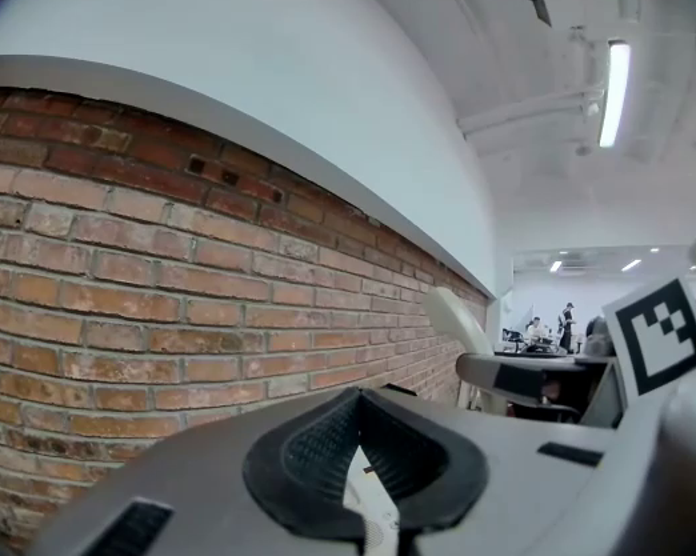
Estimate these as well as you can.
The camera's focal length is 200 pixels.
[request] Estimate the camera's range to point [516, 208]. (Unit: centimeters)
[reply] I'd estimate 262.8 centimeters.
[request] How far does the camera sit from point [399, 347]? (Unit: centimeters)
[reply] Approximately 83.1 centimeters.
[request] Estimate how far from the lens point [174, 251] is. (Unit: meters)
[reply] 0.322 meters from the camera.
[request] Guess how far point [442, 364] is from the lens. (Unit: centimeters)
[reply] Somewhere near 120.0 centimeters.
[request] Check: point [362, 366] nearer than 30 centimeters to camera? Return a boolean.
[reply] False
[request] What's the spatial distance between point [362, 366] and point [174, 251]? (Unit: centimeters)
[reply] I get 62.6 centimeters.
